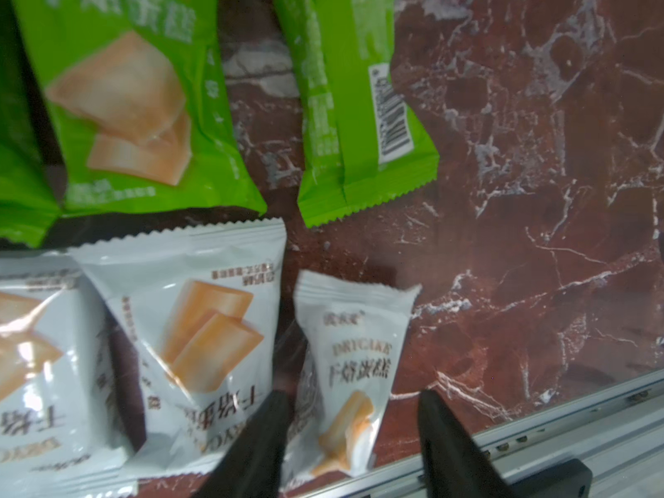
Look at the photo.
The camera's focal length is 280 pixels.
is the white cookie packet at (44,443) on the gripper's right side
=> No.
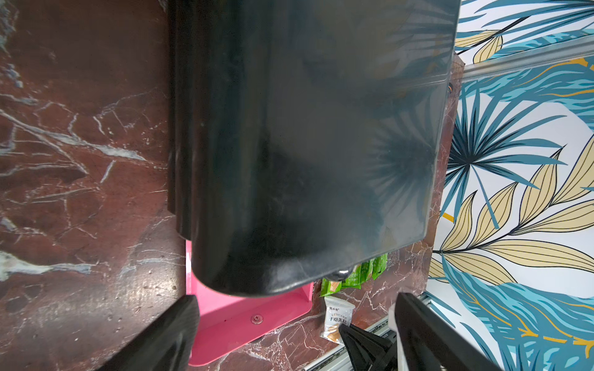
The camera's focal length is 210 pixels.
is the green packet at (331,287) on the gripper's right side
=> Yes.
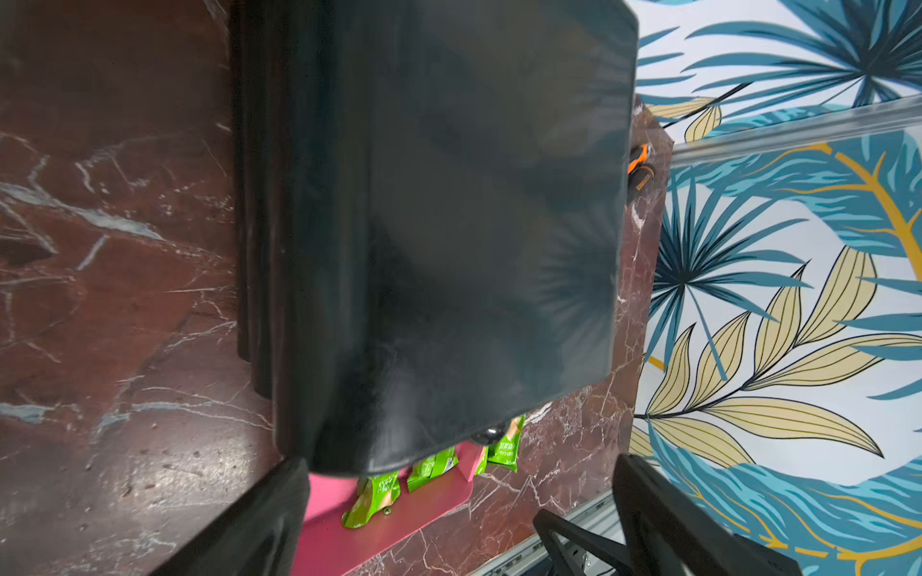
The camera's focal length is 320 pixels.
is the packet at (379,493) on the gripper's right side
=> No.
